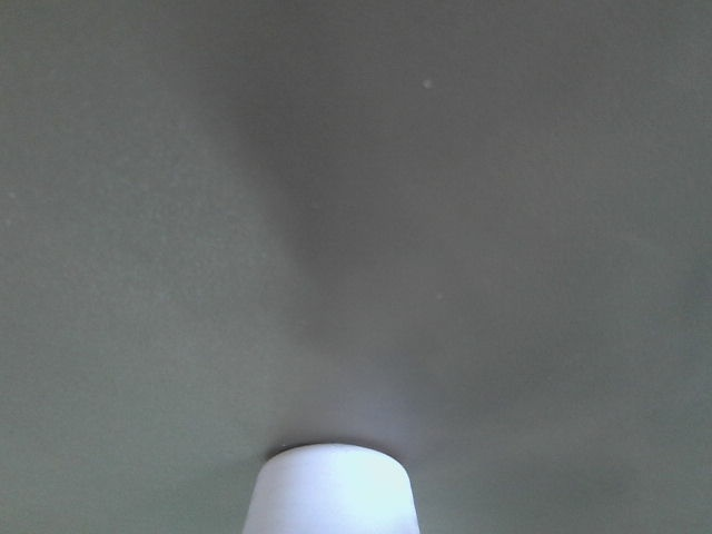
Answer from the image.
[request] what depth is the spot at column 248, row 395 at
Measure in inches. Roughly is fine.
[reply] approx. 7 inches
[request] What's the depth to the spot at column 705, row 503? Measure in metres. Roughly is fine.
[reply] approx. 0.24 metres
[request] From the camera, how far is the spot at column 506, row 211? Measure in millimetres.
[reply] approx. 110 millimetres
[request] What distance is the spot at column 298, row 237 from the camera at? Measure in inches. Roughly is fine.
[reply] approx. 5 inches
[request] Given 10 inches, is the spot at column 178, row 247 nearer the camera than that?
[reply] yes
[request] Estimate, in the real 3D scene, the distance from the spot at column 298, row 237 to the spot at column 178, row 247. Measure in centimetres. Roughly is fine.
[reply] approx. 3 centimetres
